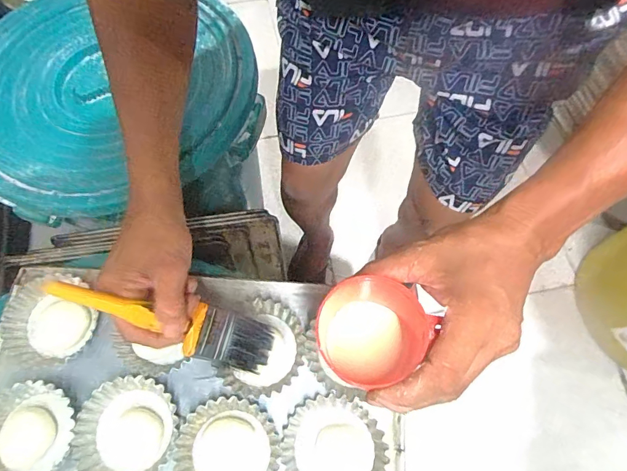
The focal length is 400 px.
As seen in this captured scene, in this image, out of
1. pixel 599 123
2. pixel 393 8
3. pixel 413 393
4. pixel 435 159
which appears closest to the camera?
pixel 413 393

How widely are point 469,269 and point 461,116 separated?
0.290 metres

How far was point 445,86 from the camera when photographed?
0.461 m

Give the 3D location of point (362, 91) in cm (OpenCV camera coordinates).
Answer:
(6.1, -18.0, 50.7)

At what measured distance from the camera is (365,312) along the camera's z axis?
33.6cm

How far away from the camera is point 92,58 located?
0.614 m

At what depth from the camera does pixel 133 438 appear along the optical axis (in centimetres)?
39.2

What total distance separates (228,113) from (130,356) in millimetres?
343

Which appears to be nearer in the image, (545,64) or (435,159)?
(545,64)

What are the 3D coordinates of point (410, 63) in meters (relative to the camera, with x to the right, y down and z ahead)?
(0.106, -0.190, 0.450)

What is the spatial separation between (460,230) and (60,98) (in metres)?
0.596

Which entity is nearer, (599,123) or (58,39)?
(599,123)

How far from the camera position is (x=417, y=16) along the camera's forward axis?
406 mm

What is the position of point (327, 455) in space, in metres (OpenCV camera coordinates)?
(0.013, 0.216, 0.388)

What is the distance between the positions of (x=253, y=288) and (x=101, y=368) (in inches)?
7.24

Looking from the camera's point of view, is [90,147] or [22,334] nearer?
[22,334]

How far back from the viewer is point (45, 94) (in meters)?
0.576

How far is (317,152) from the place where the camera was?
21.73 inches

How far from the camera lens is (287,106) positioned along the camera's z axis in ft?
1.713

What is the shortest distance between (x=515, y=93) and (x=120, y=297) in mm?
440

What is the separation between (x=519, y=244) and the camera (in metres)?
0.264

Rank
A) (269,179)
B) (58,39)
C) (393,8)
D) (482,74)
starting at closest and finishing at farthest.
(393,8), (482,74), (58,39), (269,179)

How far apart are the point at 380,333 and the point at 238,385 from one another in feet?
0.570
